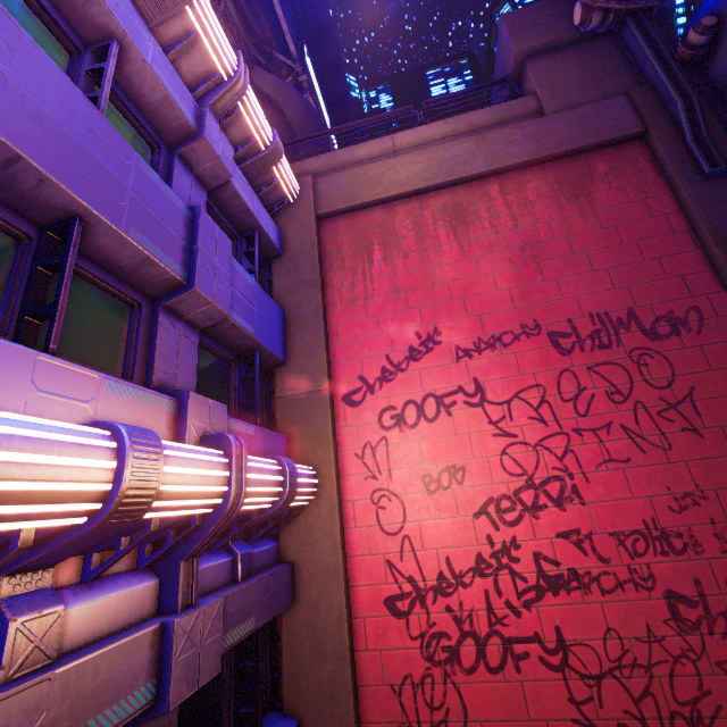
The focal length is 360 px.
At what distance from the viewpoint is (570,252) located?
803 centimetres

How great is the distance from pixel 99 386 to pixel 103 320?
1.46m

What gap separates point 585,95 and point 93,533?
13.4 metres

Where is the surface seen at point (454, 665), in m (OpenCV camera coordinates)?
(1.54, 5.07, 6.11)

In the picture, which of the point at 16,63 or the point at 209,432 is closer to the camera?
the point at 16,63

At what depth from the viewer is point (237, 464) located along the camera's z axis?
4.56 metres

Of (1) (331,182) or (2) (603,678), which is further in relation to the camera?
(1) (331,182)

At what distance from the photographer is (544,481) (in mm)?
6699

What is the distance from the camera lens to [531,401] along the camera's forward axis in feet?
23.6

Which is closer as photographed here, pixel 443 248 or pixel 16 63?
pixel 16 63

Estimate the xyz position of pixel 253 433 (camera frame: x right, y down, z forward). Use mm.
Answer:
(-1888, 1203, 6262)

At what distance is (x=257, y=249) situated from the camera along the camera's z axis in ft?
26.9

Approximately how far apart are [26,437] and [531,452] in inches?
281

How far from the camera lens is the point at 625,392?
6891 millimetres

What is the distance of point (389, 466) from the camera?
291 inches

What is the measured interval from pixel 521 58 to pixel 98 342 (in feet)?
43.0

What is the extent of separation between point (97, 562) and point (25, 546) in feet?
4.43

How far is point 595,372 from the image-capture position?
712cm

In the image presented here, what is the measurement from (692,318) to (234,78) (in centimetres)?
995

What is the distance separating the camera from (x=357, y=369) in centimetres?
823

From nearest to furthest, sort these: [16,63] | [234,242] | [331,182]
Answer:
[16,63]
[234,242]
[331,182]

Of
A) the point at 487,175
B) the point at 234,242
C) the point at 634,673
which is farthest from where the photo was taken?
the point at 487,175

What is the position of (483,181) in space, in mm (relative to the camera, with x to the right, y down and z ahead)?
(3016, -4589, 9148)
